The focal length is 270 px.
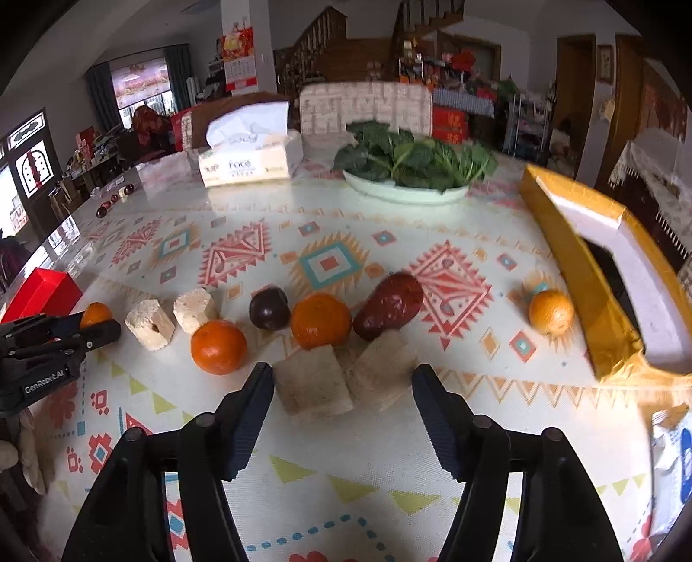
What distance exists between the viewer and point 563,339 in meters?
0.144

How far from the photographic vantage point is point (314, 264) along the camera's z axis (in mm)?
209

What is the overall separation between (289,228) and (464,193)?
7.80 inches

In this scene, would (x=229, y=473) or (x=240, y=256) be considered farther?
(x=240, y=256)

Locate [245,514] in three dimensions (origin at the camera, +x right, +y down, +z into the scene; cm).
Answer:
(-4.7, 10.5, 9.1)

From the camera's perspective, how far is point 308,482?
0.104 metres

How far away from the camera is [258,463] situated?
11.1 cm

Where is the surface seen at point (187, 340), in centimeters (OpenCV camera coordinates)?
(-10.9, 3.0, 16.4)

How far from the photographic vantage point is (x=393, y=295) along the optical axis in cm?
14.1

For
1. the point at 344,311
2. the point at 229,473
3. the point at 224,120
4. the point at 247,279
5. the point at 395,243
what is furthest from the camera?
the point at 224,120

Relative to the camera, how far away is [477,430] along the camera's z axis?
64 mm

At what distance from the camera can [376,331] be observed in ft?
0.469

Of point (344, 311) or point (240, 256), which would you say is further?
point (240, 256)

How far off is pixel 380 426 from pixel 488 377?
70mm

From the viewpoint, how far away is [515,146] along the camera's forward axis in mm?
2542

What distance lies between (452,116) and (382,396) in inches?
85.84

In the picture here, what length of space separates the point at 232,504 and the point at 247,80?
2839 millimetres
